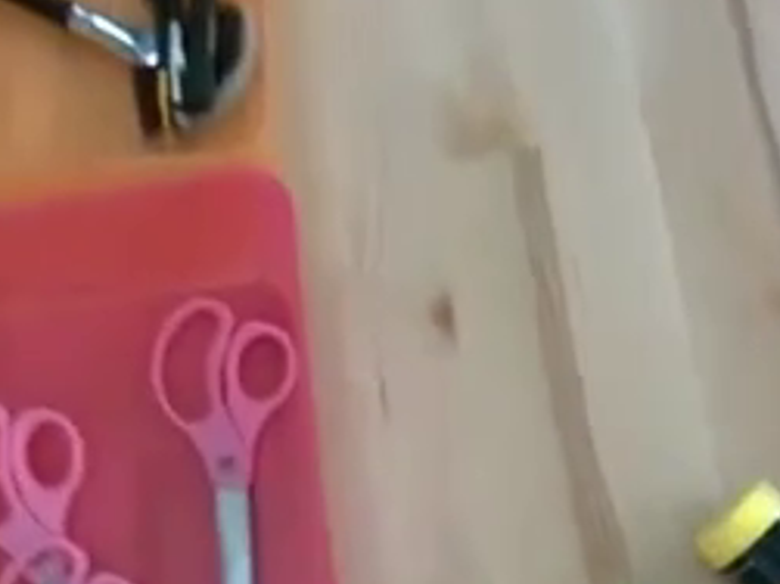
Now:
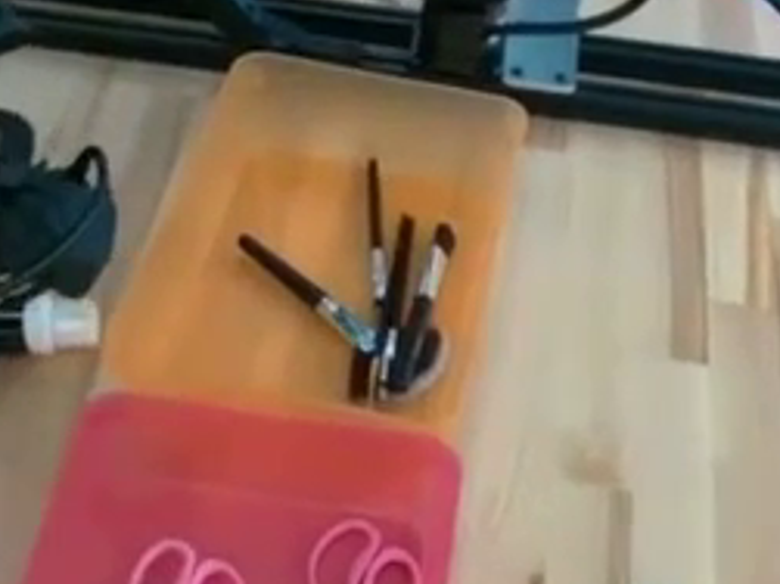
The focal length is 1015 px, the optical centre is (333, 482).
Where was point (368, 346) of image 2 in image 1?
[148, 57]
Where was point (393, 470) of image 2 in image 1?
[221, 223]
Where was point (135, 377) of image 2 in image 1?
out of view
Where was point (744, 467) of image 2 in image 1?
[677, 66]
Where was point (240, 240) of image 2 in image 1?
out of view
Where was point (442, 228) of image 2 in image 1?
out of view
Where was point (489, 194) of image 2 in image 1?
out of view
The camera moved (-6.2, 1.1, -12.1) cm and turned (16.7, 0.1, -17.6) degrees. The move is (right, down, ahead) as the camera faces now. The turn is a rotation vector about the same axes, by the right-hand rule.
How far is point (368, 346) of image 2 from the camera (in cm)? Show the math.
Match in image 1: (148, 57)
Lens distortion: small
Without the rotation = (148, 57) rotated by (-16.7, -0.1, 17.6) degrees = (244, 338)
Shift in x = 244 - 368 = -124 px
Pixels from centre = 244 - 333 = -89 px
Depth = (focal length · move right - pixels from centre · move ahead) / shift = (1015 · (-6.2) - (-89) · (-12.1)) / (-124) = (-6293 - 1076.9) / (-124) = -7369.9 / (-124) = 59.4 cm
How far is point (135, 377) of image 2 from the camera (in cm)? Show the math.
Match in image 1: out of view, so can't triangulate
Depth by eye ≈ 57.4 cm
